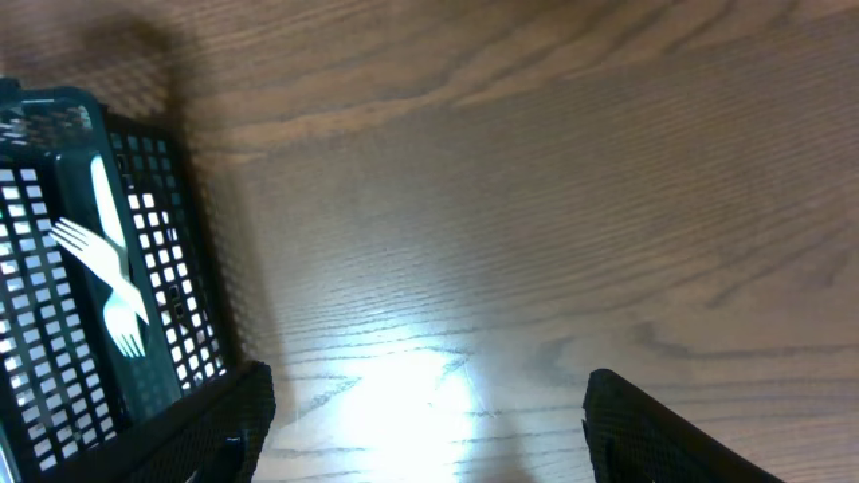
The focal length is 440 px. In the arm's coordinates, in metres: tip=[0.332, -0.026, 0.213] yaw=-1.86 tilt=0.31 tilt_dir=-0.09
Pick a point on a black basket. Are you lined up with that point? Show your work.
Black basket: pixel (78, 393)
Where the gripper would land: (446, 250)
Offset right in the picture: about -0.270 m
Offset up in the picture: about -0.107 m
Picture right, in the arm's axes = (cos(yaw), sin(yaw)) = (cos(-1.86), sin(-1.86)) = (-0.285, -0.958)
Picture up, in the arm's axes = (-sin(yaw), cos(yaw)) = (0.958, -0.285)
Move = offset right * picture right + offset up * picture up = -0.270 * (-0.285, -0.958) + (-0.107) * (0.958, -0.285) = (-0.026, 0.289) m
Goal = tip + move = (0.332, -0.026) + (-0.026, 0.289) = (0.306, 0.263) m
Length of the move = sqrt((-0.026)^2 + 0.289^2) = 0.290 m
Lined up (within 0.02 m)? 0.290 >= 0.02, so no
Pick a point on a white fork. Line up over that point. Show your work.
White fork: pixel (97, 254)
Where the gripper would land: (446, 250)
Offset right in the picture: about -0.259 m
Offset up in the picture: about -0.005 m
Picture right, in the arm's axes = (cos(yaw), sin(yaw)) = (cos(-1.86), sin(-1.86)) = (-0.285, -0.958)
Picture up, in the arm's axes = (-sin(yaw), cos(yaw)) = (0.958, -0.285)
Move = offset right * picture right + offset up * picture up = -0.259 * (-0.285, -0.958) + (-0.005) * (0.958, -0.285) = (0.069, 0.250) m
Goal = tip + move = (0.332, -0.026) + (0.069, 0.250) = (0.401, 0.224) m
Length of the move = sqrt(0.069^2 + 0.250^2) = 0.259 m
Lined up already (within 0.02 m)? 0.259 >= 0.02, so no
